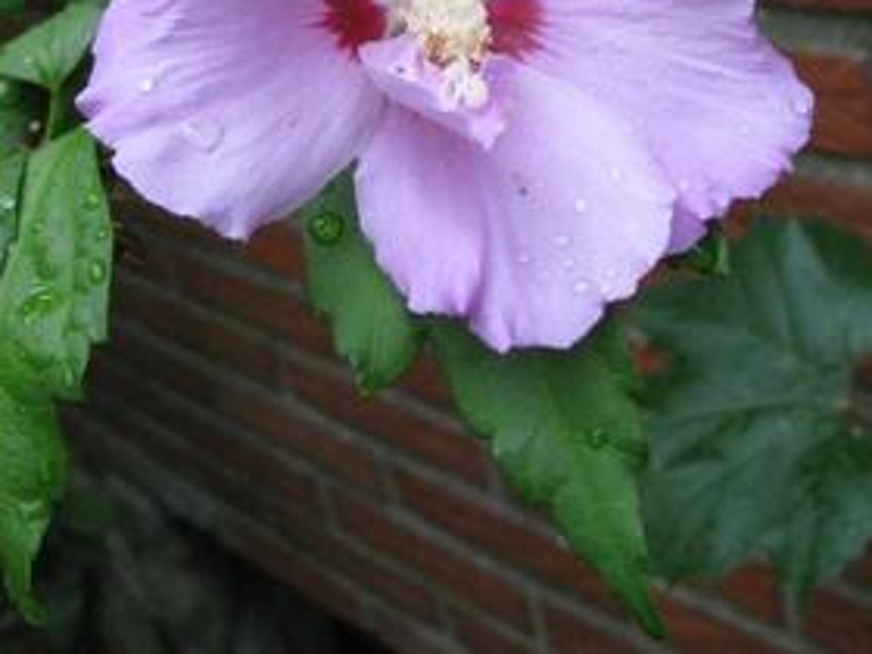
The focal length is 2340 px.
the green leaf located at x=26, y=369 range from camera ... 34.9 cm
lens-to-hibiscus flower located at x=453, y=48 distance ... 34.0 cm
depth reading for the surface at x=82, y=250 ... 34.9 cm
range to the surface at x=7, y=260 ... 35.7 cm
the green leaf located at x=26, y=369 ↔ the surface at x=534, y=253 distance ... 8.0 cm
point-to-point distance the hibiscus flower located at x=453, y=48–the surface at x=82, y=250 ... 6.4 cm
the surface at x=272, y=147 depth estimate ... 32.3 cm
